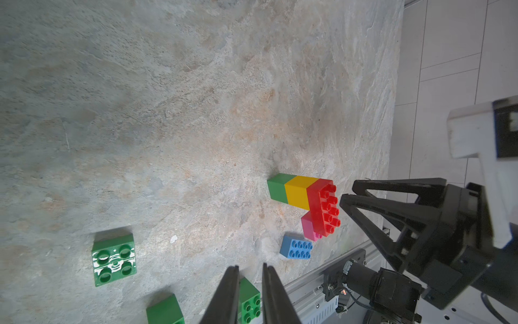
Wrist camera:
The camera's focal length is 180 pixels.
Which direction and how far sideways to align the fingertips with the pink brick near (304, 219)? -> right by 3.1 in
How far must I translate sideways so my jaws align with the green brick near (114, 261)? -> left by 5.0 in
How far left/right must the TCP travel to sit in line with the yellow lego brick near (295, 187)? -> right by 2.4 in
how much further does the gripper need to advance to be level with the green brick near (114, 261) -> about 2.0 in
